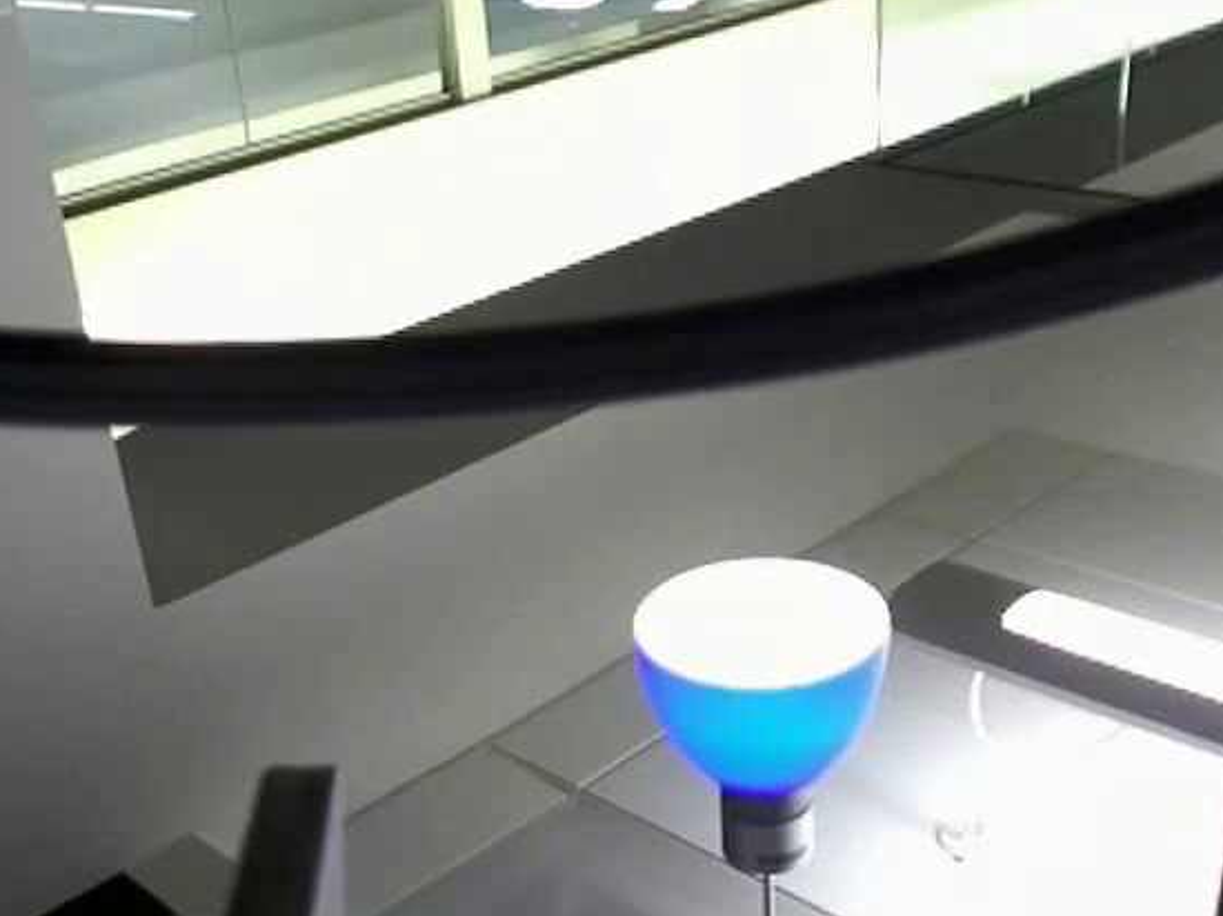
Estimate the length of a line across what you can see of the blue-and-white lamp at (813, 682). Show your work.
True size ≈ 18.4 cm
Edge pixels: (679, 748), (887, 647)
Size in the image = √((887 − 679)² + (748 − 647)²) = 231 px
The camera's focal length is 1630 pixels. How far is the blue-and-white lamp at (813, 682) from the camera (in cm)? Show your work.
Distance = focal length × true size / size in the image = 1630 × 18.4 / 231 = 129.8 cm
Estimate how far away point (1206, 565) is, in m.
3.178
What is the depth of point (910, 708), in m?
2.719
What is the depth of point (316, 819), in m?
0.144
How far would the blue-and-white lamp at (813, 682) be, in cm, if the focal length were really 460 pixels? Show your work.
Distance = focal length × true size / size in the image = 460 × 18.4 / 231 = 36.6 cm
